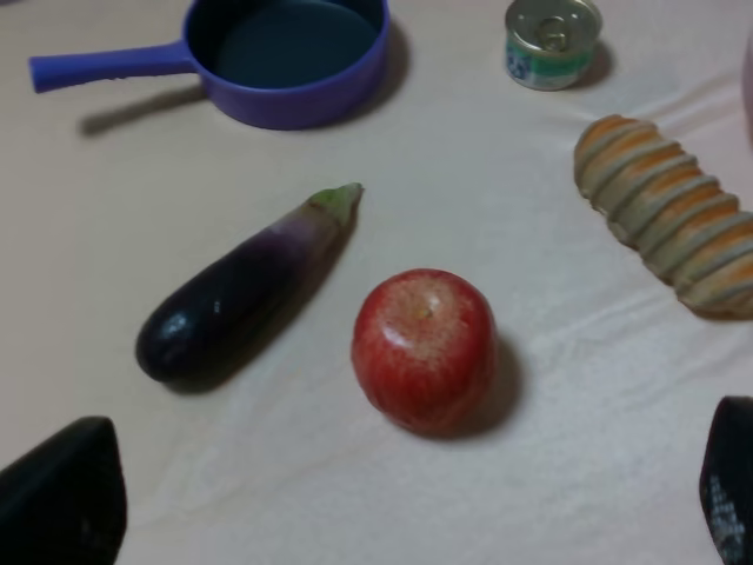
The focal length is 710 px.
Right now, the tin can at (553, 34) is 42 cm from the gripper tips.
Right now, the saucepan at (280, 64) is 42 cm from the gripper tips.
